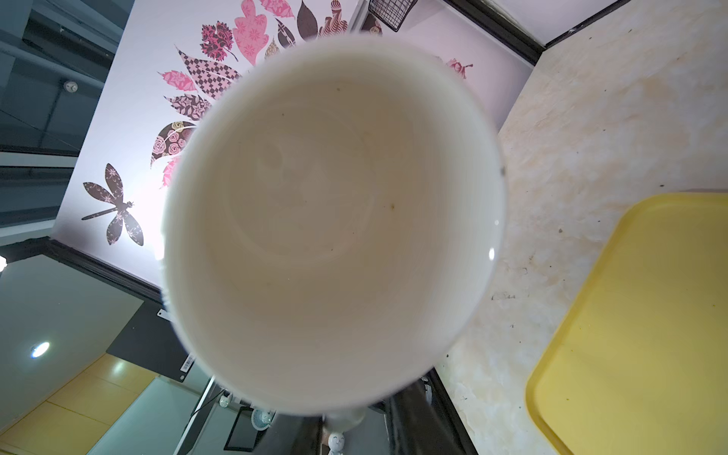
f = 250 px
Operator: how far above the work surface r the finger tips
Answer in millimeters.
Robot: 288
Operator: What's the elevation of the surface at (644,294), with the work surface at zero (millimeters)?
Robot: 0
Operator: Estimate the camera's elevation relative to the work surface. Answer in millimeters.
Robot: 322
